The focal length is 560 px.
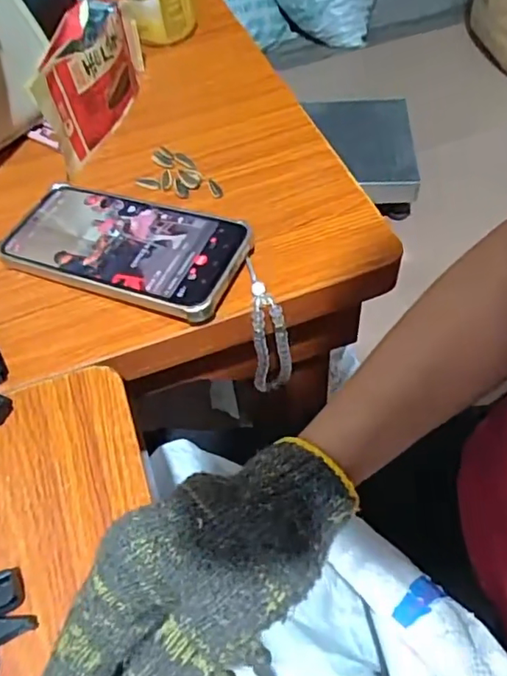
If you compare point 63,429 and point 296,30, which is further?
point 296,30

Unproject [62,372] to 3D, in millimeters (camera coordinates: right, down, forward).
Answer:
(-117, 21, 341)

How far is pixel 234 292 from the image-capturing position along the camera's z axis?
365 millimetres

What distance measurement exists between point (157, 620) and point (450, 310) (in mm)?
199

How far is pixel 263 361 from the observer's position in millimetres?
392

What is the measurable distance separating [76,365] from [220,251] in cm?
11.6

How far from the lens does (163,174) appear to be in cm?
43.9

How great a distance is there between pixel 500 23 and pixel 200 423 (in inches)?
51.08

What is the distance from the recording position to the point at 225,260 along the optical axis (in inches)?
14.06

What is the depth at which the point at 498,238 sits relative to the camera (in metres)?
0.31

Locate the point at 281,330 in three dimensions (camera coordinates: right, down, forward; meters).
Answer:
(0.018, -0.005, 0.371)

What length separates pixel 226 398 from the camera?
538 mm

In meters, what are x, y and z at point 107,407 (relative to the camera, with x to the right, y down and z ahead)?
(-0.085, 0.041, 0.324)

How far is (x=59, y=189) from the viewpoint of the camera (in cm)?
41.9

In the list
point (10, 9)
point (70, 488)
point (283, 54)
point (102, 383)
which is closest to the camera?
point (70, 488)

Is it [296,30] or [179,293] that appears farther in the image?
[296,30]

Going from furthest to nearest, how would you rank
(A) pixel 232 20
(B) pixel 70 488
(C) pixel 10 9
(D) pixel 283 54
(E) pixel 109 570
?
(D) pixel 283 54 → (A) pixel 232 20 → (C) pixel 10 9 → (B) pixel 70 488 → (E) pixel 109 570

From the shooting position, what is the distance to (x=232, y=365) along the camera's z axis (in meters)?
0.44

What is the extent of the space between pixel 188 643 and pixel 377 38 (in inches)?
76.68

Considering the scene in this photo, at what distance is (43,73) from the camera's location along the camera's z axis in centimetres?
39.3

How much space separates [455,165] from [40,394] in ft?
3.96

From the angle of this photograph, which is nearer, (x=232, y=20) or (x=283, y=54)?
(x=232, y=20)

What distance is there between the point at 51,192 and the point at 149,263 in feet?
0.38
